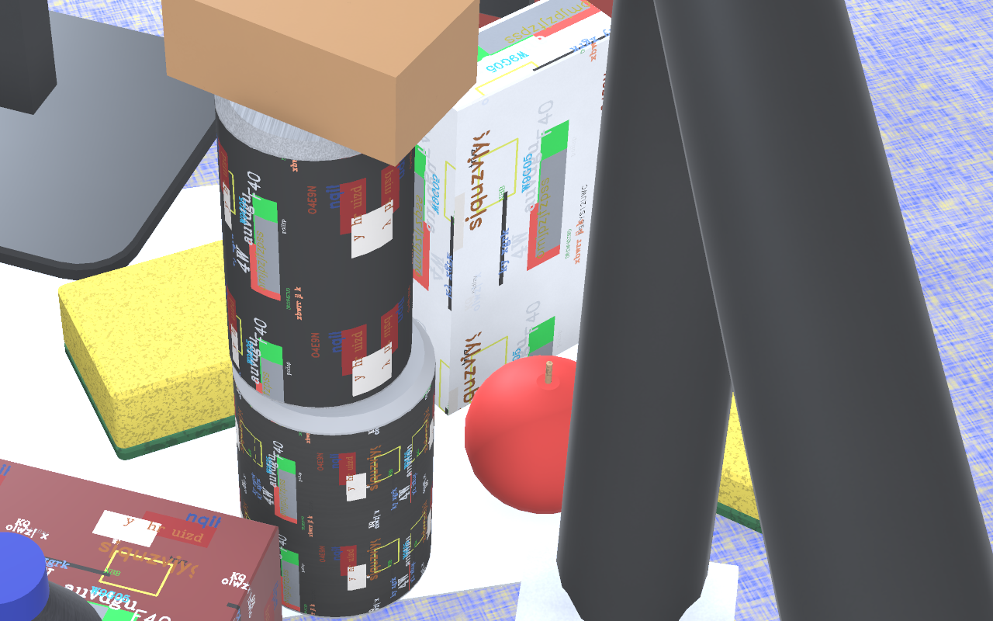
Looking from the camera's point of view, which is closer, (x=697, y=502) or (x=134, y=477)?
(x=697, y=502)

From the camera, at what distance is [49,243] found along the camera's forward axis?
104.8 centimetres

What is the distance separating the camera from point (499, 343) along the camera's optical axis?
3.238 feet

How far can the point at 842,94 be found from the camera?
1.744 feet

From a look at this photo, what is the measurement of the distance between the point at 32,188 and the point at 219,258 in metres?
0.122

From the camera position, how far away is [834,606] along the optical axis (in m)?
0.458

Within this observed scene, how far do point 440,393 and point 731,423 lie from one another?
12.3cm

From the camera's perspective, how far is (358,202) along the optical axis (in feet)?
2.539

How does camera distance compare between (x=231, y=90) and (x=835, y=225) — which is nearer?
(x=835, y=225)

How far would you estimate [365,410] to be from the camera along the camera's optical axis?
0.840 metres

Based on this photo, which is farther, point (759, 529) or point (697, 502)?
point (759, 529)

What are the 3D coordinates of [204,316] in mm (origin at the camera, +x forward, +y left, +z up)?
(977, 120, -2)

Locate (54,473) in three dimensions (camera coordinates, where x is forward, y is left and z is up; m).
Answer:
(0.874, 0.163, -0.060)

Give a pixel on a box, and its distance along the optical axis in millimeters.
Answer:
[510,197], 934 millimeters

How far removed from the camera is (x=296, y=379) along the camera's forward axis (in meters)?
0.825

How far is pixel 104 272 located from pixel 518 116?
0.234 m

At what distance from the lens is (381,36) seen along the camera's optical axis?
29.11 inches

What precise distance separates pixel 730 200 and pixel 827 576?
96mm
